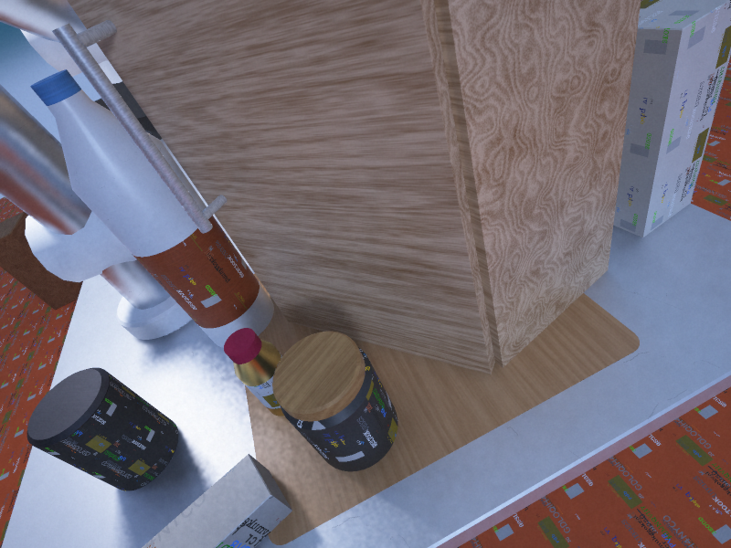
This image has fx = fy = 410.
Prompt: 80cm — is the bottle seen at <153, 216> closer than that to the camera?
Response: Yes

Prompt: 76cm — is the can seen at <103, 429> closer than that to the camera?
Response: Yes

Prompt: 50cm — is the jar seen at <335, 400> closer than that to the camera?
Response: Yes

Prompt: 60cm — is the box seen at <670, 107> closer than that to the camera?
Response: Yes

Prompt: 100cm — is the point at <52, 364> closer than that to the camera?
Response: No

